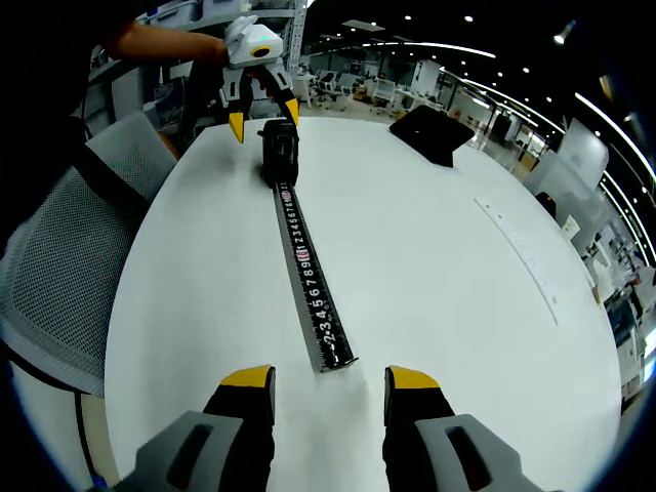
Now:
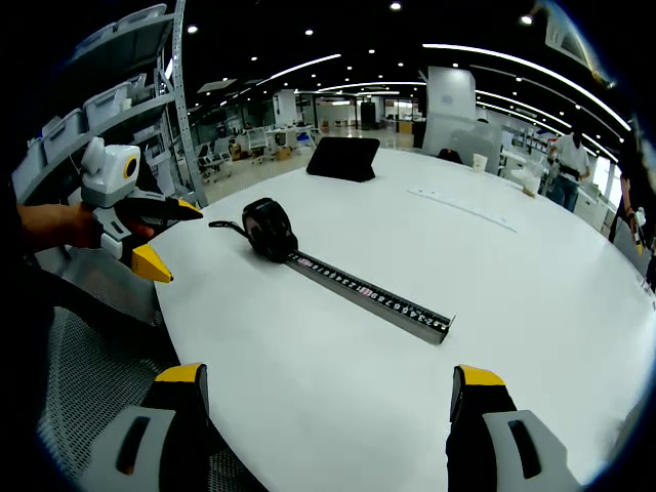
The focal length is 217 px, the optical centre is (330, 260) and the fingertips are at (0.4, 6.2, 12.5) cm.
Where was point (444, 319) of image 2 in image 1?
[346, 350]
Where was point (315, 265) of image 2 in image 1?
[290, 203]
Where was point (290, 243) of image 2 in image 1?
[288, 172]
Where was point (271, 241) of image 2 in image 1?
[271, 161]
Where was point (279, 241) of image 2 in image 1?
[277, 164]
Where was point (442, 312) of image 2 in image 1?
[352, 341]
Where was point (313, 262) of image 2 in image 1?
[292, 200]
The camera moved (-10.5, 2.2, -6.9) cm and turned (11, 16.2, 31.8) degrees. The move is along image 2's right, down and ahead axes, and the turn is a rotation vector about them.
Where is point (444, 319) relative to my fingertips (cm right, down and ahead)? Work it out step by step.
In image 1: (346, 350)
Lens distortion: too large to triangulate
Depth by eye ≈ 19.9 cm
Right of the camera ≈ 11.9 cm
Down from the camera ≈ 6.2 cm
Offset = (right, down, depth) − fingertips = (11.9, 6.2, 19.9) − (0.4, 6.2, 12.5) = (11.5, 0.0, 7.4) cm
Between the fingers? no
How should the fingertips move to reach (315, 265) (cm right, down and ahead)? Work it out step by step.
In image 1: (290, 203)
Lens distortion: small
Corrected for the turn = (290, 203) rotated by (-11, -16.2, -31.8) degrees = (210, 290)
Parallax in x = 210 − 315 = -105 px
Pixels from centre = 210 − 330 = -120 px
Depth = (focal length × move right − pixels from centre × move ahead) / parallax = (217 × (-10.5) − (-120) × (-6.9)) / (-105) = (-2278.5 − 828) / (-105) = -3106.5 / (-105) = 29.6 cm
Right of the camera = (x − centre x) × depth / focal length = (315 − 330) × 29.6 / 217 = -2.0 cm
Down from the camera = (y − centre y) × depth / focal length = (265 − 260) × 29.6 / 217 = 0.7 cm
Offset = (right, down, depth) − fingertips = (-2.0, 0.7, 29.6) − (0.4, 6.2, 12.5) = (-2.4, -5.5, 17.1) cm
Between the fingers? no
